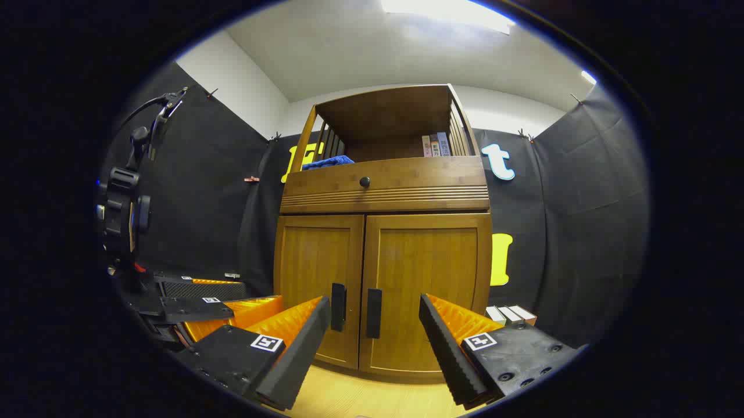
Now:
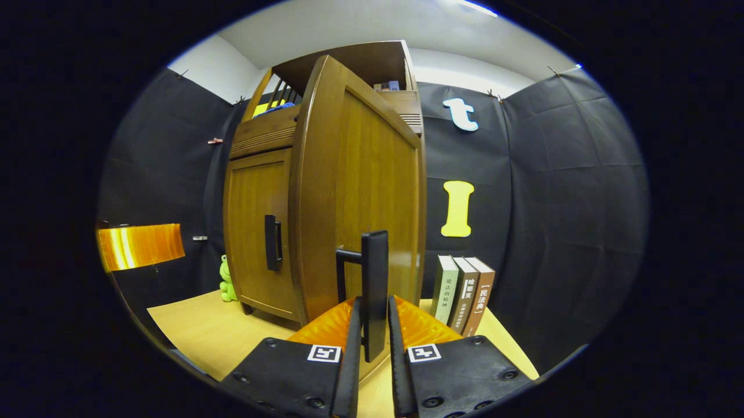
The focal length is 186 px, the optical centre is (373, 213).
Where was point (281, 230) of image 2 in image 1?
[347, 296]
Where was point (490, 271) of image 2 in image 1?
[533, 317]
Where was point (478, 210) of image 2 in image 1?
[515, 259]
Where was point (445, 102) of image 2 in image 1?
[483, 150]
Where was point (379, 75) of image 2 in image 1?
[423, 121]
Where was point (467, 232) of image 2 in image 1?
[505, 280]
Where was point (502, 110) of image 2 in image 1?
[534, 151]
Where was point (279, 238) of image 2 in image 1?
[345, 303]
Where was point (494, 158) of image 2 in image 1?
[530, 206]
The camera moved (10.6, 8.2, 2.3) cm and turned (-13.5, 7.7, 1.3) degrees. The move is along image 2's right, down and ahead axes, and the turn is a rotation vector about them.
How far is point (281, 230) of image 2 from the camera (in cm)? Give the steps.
In image 1: (347, 296)
Lens distortion: too large to triangulate
Depth: about 41.2 cm
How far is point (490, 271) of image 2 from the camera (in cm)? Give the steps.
In image 1: (533, 317)
Lens distortion: too large to triangulate
Depth: about 36.2 cm
